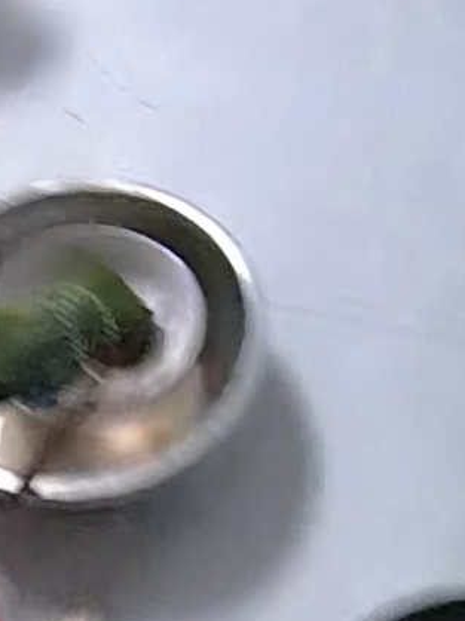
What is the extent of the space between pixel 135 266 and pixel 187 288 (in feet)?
0.153

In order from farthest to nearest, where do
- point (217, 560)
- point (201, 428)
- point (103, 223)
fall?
1. point (103, 223)
2. point (217, 560)
3. point (201, 428)

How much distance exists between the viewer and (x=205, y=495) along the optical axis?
655 mm

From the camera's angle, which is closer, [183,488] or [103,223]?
[183,488]

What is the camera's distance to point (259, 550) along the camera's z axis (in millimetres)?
657

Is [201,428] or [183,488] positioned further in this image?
[183,488]

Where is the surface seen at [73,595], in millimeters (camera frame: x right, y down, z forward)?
(-109, 189, 620)

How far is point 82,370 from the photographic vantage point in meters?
0.631

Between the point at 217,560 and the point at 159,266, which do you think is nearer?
the point at 217,560

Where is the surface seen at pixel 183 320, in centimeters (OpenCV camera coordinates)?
(-4.1, 0.7, 73.0)

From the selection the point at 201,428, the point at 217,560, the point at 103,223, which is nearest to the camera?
the point at 201,428

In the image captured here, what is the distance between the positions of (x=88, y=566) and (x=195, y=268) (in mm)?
238

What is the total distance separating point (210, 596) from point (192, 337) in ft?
0.639

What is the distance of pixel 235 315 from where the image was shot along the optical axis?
0.722 m

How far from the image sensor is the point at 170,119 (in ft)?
3.134

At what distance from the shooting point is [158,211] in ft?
2.348

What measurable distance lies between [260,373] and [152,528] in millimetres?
137

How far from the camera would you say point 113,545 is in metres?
0.634

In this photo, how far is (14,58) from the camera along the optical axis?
0.973 m

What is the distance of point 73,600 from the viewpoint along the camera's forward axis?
619 millimetres

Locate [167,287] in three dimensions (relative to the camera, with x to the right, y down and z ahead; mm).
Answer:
(-55, -20, 726)

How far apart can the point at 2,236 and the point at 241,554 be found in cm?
30.7

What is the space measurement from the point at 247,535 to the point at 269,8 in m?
1.427
